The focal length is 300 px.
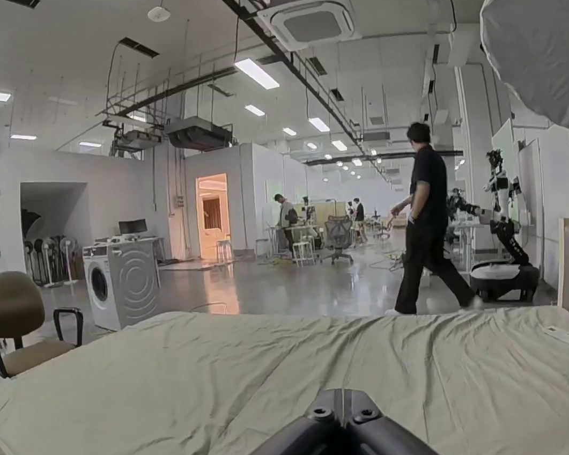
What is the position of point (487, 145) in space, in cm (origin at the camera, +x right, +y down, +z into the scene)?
(393.5, -176.5, 501.0)

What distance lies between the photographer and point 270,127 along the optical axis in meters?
8.357

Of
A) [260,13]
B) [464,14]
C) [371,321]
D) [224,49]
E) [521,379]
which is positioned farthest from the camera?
[224,49]

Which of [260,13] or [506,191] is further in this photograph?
[260,13]

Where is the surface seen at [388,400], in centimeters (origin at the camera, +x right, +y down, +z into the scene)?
(22.4, 39.1, 58.5)

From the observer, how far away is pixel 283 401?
2.096 feet

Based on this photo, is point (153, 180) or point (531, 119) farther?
point (153, 180)

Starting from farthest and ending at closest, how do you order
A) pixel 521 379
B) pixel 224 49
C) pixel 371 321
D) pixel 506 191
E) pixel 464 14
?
pixel 224 49, pixel 464 14, pixel 506 191, pixel 371 321, pixel 521 379

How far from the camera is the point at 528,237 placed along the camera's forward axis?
3.109 m

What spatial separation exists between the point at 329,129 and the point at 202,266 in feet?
15.484

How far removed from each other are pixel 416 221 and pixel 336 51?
6284 millimetres

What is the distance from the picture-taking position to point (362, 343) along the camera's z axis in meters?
0.928

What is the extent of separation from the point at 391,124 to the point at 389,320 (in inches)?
301.40

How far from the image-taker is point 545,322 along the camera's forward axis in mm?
773

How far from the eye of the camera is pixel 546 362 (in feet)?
1.786

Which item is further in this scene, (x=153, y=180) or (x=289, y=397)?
(x=153, y=180)

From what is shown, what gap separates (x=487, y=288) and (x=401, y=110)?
6450 millimetres

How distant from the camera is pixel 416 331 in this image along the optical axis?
0.954 meters

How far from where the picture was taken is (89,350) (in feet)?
3.450

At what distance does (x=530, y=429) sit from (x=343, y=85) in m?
9.038

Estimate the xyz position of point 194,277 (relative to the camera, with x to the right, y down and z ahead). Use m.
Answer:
(-1.816, 0.949, 5.933)

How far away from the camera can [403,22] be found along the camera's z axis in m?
5.399

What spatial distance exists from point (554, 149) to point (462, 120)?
364.5 centimetres
